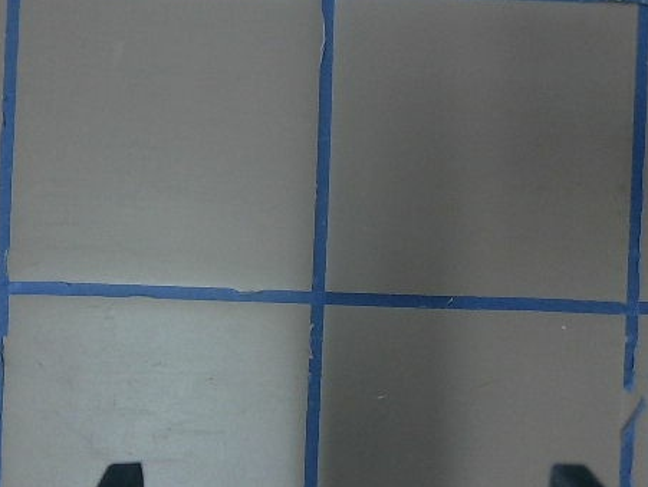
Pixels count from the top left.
Please report the distance between the lens and the surface at [104, 290].
[1] 51.2 inches
[2] 31.7 inches
[3] 82.9 inches
[4] 19.6 inches
4
What's the distance to the surface at [313, 355] from the camera position?
[1] 19.9 inches
[2] 38.0 inches
1
Could you work out the distance between the surface at [5, 122] and the surface at [204, 25]?
[1] 6.6 inches
[2] 52.0 inches
[3] 26.2 inches
[4] 13.2 inches
1
What distance separates the surface at [122, 171] from the camera?
[1] 35.1 inches
[2] 19.6 inches
2
depth of the surface at [204, 25]
[1] 19.8 inches
[2] 12.0 inches
[3] 32.5 inches
[4] 7.3 inches
1
The surface at [5, 122] — depth?
[1] 19.4 inches
[2] 8.8 inches
1
Estimate the real-world distance between the surface at [519, 73] and the surface at [249, 410].
[1] 19.4 inches
[2] 12.9 inches
[3] 29.3 inches
2
